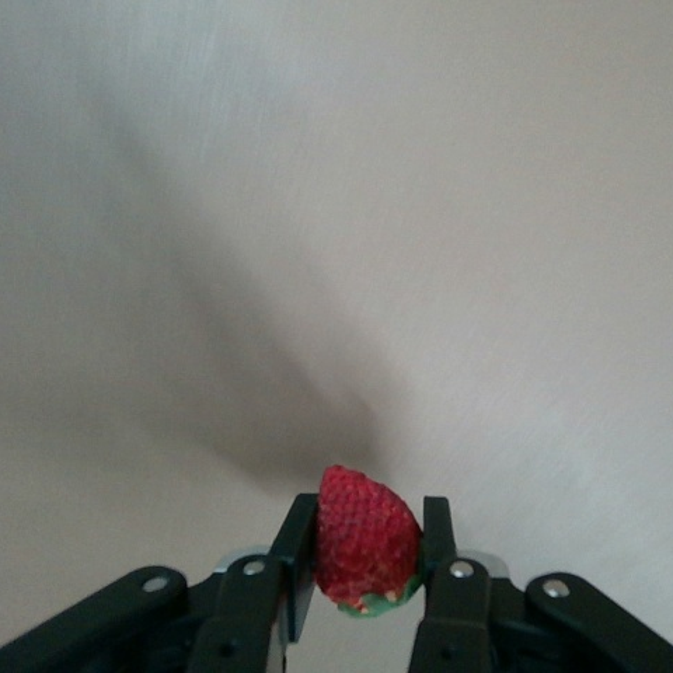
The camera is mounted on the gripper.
Depth of the strawberry near [368, 532] from the viewer?
[a] 8 centimeters [b] 2 centimeters [c] 4 centimeters [d] 13 centimeters

d

